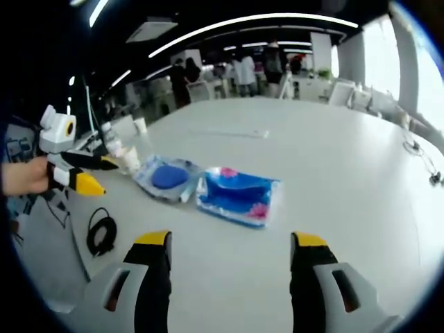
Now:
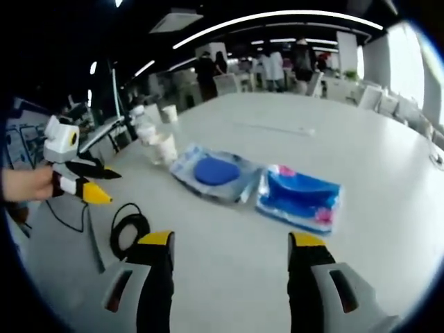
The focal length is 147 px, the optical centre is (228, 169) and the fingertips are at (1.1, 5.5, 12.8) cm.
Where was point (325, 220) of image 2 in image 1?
[260, 215]
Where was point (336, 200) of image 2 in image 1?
[268, 195]
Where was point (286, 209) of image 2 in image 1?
[222, 205]
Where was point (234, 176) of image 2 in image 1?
[182, 180]
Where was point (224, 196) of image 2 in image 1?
[171, 197]
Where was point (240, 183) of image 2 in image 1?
[186, 185]
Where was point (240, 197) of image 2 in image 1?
[181, 197]
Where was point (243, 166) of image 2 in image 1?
[191, 170]
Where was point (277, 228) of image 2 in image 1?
[214, 223]
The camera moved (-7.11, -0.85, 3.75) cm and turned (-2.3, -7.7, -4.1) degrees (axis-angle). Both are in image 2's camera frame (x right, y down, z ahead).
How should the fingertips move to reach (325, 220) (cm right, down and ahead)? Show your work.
Same point in image 1: (260, 215)
Lens distortion: too large to triangulate
Depth: about 17.7 cm
Right of the camera: about 14.6 cm
Down from the camera: about 7.8 cm
Offset = (right, down, depth) - fingertips = (14.6, 7.8, 17.7) - (1.1, 5.5, 12.8) = (13.5, 2.3, 4.9) cm
Would the fingertips close on that exact spot? no
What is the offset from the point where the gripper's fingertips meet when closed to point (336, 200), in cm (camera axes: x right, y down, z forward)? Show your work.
Same point in image 1: (268, 195)
Lens distortion: too large to triangulate
Depth: about 17.6 cm
Right of the camera: about 16.3 cm
Down from the camera: about 4.8 cm
Offset = (right, down, depth) - fingertips = (16.3, 4.8, 17.6) - (1.1, 5.5, 12.8) = (15.2, -0.7, 4.8) cm
Would the fingertips close on that exact spot? no
